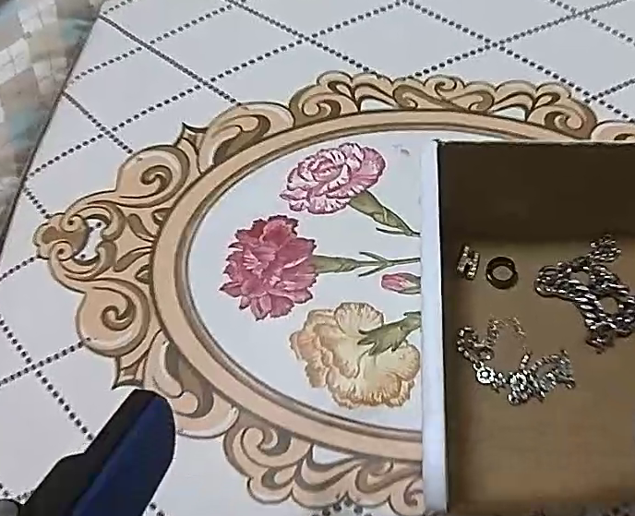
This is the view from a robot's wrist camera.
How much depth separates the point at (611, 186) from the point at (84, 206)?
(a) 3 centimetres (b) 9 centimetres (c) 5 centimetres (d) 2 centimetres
(b) 9 centimetres

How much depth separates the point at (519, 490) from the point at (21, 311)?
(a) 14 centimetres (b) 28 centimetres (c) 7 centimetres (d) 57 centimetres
(c) 7 centimetres

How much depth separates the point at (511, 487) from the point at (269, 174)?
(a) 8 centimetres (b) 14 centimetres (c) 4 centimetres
(a) 8 centimetres

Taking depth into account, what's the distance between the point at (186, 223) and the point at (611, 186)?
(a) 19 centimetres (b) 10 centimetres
(a) 19 centimetres

